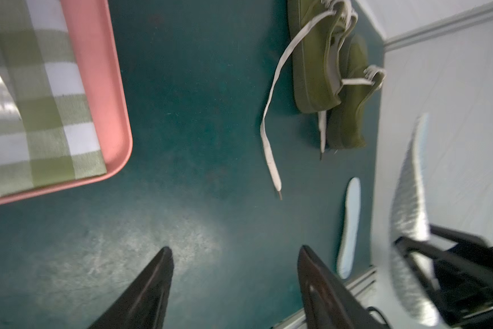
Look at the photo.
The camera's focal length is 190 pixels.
Looking down the gripper's axis, how far ahead of the tips is the pink tray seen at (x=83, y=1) in mm? Roughly is fine. Tell me briefly. -> Roughly 153 millimeters.
Find the left/right offset of the pink tray relative to the tips of the gripper. Measure in mm. Roughly is fine. Answer in a sentence. -> I'd say 139 millimeters to the left.
In the camera on the hand, the pink tray is how much up or down from the gripper center line in mm? Roughly is fine. Answer in a sentence. -> Jog 125 millimeters up.
